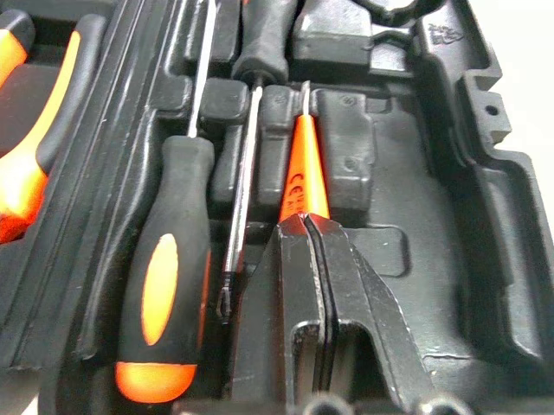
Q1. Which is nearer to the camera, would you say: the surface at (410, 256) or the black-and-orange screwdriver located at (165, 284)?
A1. the black-and-orange screwdriver located at (165, 284)

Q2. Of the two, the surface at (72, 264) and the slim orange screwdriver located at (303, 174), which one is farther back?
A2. the slim orange screwdriver located at (303, 174)

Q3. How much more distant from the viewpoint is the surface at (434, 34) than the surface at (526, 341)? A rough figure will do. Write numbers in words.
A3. five centimetres

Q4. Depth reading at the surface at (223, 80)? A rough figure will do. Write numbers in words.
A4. thirteen centimetres

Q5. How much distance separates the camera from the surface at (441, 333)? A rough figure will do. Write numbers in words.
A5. eleven centimetres

